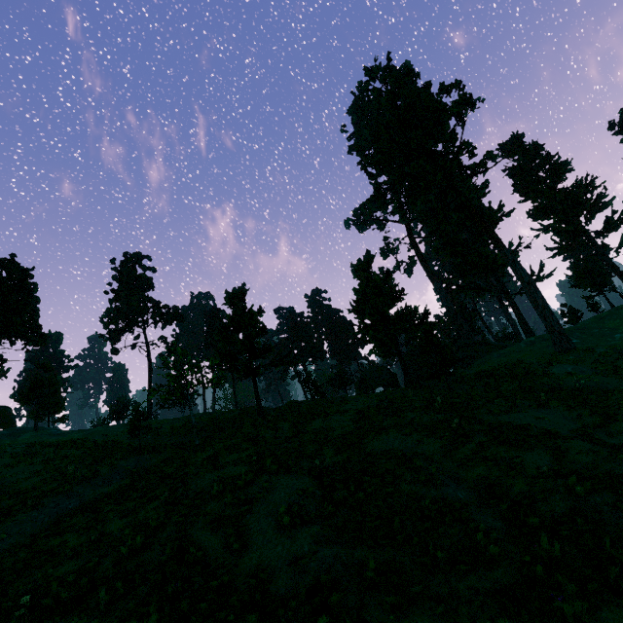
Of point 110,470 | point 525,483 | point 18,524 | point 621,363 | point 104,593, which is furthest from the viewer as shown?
point 621,363

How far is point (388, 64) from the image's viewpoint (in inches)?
1791

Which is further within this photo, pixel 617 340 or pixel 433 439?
pixel 617 340

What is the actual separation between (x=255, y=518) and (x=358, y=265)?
30.6 m

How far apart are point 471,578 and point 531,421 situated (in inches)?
445

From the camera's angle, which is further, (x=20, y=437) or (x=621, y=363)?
(x=20, y=437)

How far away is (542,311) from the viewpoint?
31.9 metres

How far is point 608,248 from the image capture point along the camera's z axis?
55562 millimetres

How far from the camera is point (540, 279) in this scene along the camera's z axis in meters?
51.4

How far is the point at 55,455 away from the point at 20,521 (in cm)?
1409

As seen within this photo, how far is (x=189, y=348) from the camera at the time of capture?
72812 mm

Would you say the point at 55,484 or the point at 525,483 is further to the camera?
the point at 55,484

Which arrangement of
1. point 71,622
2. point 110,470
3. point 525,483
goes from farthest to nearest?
point 110,470 > point 525,483 > point 71,622

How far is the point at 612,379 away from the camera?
67.9 feet

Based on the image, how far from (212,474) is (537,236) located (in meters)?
69.7

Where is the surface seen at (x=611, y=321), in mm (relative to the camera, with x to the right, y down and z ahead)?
(36423, 1240, 37781)

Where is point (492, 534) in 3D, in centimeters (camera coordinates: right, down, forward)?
(432, 535, 745)

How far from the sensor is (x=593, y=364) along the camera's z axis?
1016 inches

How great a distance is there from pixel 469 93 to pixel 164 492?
2015 inches

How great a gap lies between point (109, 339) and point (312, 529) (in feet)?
175

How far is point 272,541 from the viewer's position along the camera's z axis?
9281 mm

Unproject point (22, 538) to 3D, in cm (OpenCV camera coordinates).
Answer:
(-1178, 928, 1272)

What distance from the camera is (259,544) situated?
9344 mm
